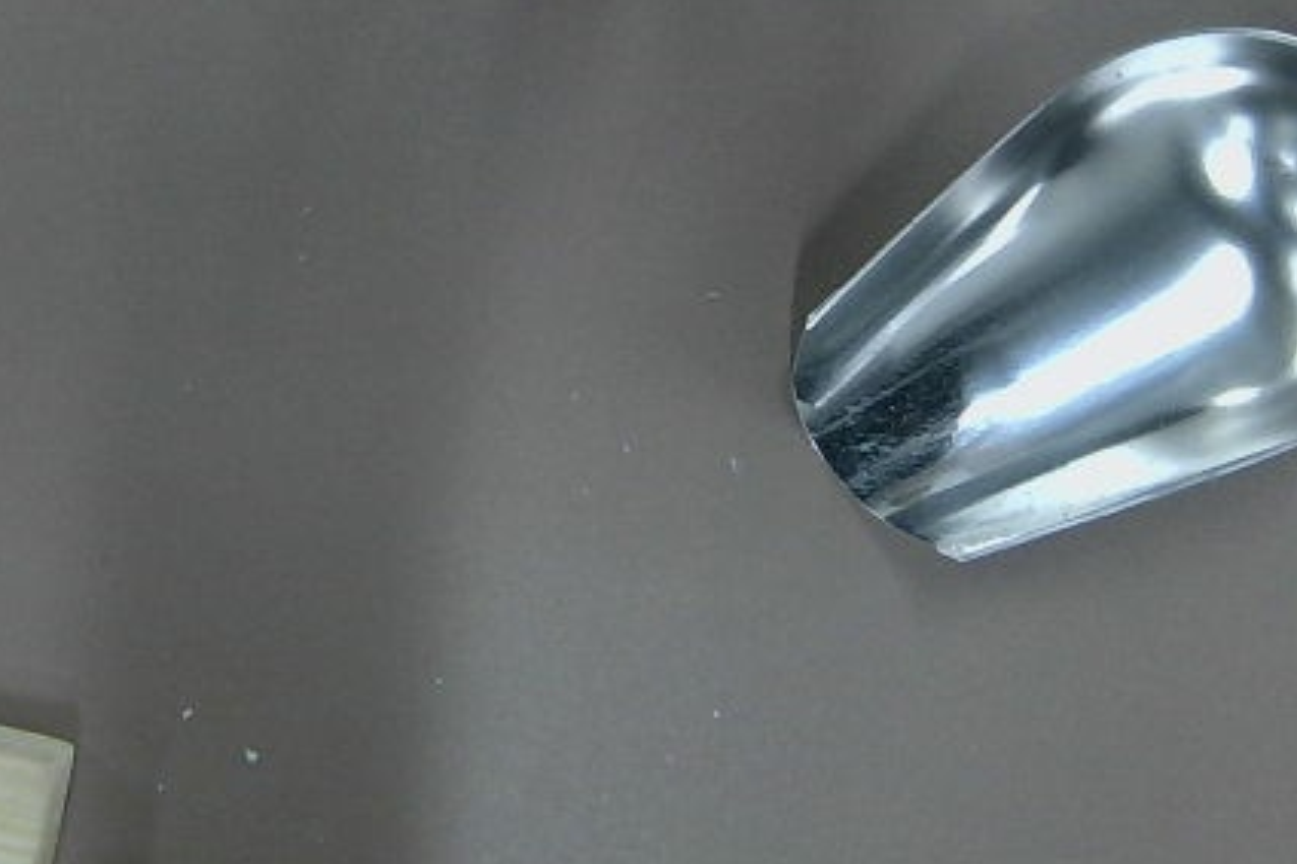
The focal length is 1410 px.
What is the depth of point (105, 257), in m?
0.36
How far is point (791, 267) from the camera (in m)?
0.36
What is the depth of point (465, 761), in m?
0.36
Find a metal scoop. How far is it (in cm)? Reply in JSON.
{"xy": [1194, 264], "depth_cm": 33.3}
